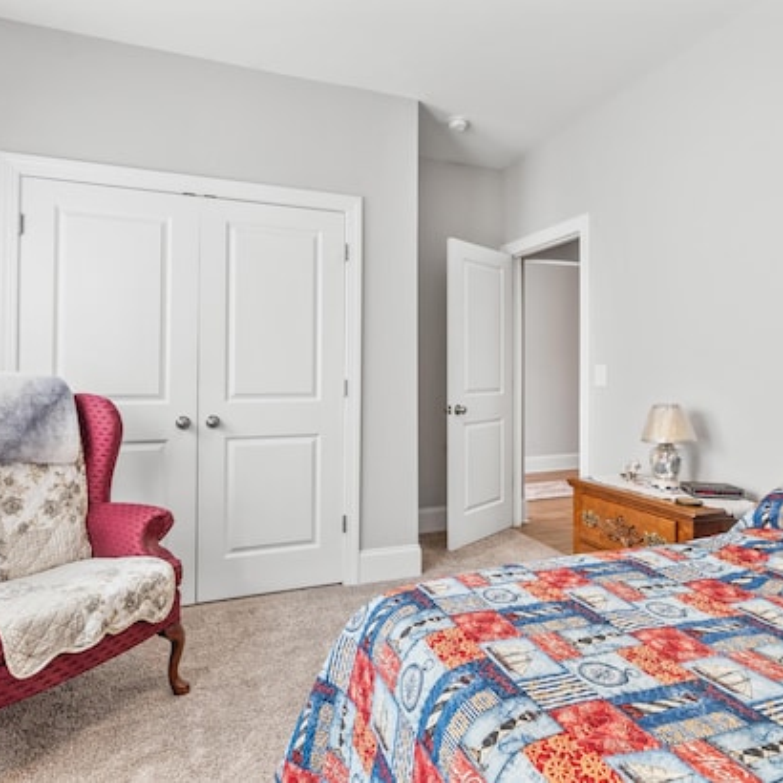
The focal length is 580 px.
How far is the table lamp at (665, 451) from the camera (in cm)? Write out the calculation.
Edges: (679, 404), (656, 485)
Real span ~ 36.8 cm
Span in the image = sqrt((679 - 656)**2 + (485 - 404)**2) = 84 px
Distance from the camera = focal length * real span / span in the image = 580 * 36.8 / 84 = 254.1 cm
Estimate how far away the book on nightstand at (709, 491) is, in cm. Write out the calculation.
Edges: (680, 488), (746, 492)
Real span ~ 26.7 cm
Span in the image = sqrt((746 - 680)**2 + (492 - 488)**2) = 66 px
Distance from the camera = focal length * real span / span in the image = 580 * 26.7 / 66 = 234.6 cm
